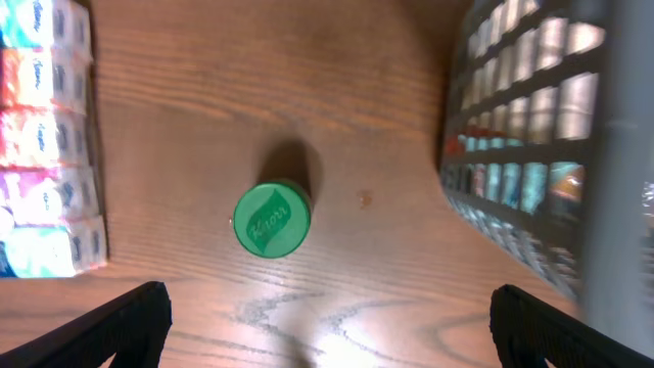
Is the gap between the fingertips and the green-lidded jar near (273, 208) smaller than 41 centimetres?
Yes.

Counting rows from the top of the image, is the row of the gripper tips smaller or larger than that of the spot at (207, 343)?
Smaller.

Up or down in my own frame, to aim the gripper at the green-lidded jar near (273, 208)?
Down.

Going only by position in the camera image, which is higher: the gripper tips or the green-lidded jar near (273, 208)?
The green-lidded jar near (273, 208).

